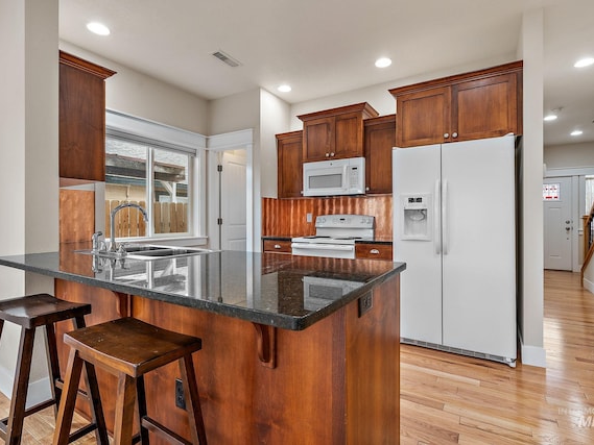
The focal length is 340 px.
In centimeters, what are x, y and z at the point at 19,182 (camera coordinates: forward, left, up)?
(208, 172, 25)

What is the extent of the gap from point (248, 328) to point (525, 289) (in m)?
2.46

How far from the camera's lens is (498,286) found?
8.70ft

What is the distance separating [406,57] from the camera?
3.41 m

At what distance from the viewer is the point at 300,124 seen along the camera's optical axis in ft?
15.4

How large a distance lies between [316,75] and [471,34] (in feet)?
5.21

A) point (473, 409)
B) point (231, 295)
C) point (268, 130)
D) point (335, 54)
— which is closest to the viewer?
point (231, 295)

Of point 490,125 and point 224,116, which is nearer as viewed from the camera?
point 490,125

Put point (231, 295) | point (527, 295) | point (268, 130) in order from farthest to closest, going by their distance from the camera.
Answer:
point (268, 130), point (527, 295), point (231, 295)

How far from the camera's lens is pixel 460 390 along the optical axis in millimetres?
2219

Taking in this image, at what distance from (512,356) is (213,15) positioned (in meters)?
3.61

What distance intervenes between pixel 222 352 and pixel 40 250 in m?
1.60

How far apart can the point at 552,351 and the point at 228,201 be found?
4025 mm

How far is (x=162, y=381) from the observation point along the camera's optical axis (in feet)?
4.94

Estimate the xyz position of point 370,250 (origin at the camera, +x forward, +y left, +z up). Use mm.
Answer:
(3442, -751, -289)

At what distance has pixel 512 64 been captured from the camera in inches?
105

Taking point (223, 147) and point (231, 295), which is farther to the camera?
point (223, 147)

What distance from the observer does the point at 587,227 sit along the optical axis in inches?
224

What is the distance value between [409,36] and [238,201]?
122 inches

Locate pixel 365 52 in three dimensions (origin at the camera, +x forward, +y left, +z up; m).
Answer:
(3.32, -0.68, 1.69)

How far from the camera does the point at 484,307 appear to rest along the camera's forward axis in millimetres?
2700

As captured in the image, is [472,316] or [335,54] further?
[335,54]

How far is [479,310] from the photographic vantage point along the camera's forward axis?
8.92 feet
